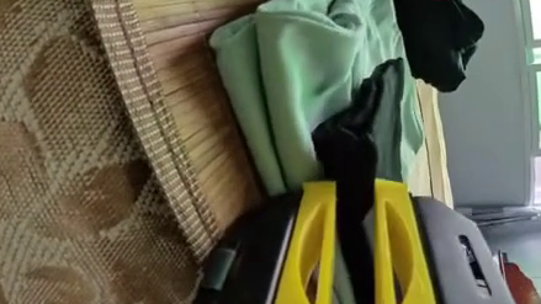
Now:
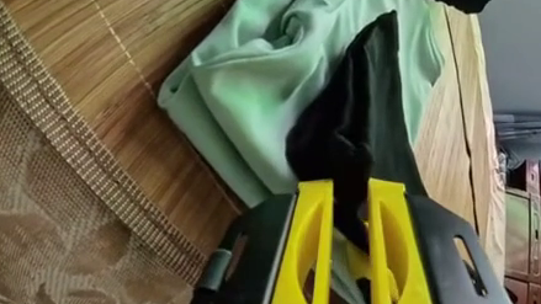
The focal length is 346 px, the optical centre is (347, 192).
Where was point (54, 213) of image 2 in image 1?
[50, 131]
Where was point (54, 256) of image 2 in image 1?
[27, 201]
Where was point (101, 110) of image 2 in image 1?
[154, 19]
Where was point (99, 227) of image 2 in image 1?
[104, 166]
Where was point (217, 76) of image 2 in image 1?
[286, 29]
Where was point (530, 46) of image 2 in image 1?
[486, 140]
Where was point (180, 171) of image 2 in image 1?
[217, 130]
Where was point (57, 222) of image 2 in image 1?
[49, 145]
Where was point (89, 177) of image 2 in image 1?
[122, 78]
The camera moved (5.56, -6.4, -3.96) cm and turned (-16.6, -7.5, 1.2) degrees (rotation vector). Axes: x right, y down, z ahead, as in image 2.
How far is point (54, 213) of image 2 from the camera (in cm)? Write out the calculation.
Same point in image 1: (50, 131)
Lens distortion: too large to triangulate
Depth ≈ 14.7 cm
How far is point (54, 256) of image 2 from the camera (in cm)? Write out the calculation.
Same point in image 1: (27, 201)
Lens distortion: too large to triangulate
Depth ≈ 15.8 cm
